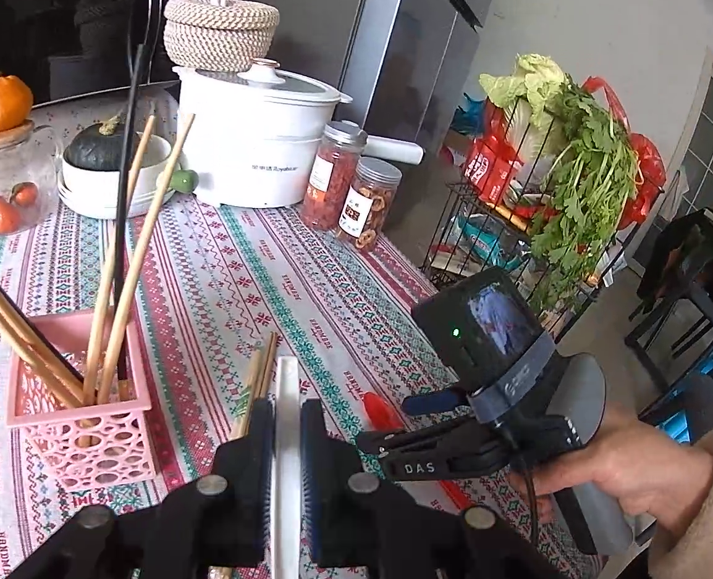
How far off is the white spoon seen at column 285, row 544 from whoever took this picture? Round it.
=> 10 cm
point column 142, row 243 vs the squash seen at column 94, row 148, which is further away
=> The squash seen at column 94, row 148
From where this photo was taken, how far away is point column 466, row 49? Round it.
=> 107 cm
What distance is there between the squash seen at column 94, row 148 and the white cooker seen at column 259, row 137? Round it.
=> 20 cm
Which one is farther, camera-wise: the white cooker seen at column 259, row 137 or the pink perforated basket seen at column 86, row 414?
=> The white cooker
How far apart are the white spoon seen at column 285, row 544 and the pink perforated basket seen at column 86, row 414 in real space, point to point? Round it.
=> 11 cm
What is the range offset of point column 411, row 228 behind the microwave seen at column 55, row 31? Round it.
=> 109 cm
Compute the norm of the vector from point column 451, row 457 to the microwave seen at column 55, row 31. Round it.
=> 69 cm
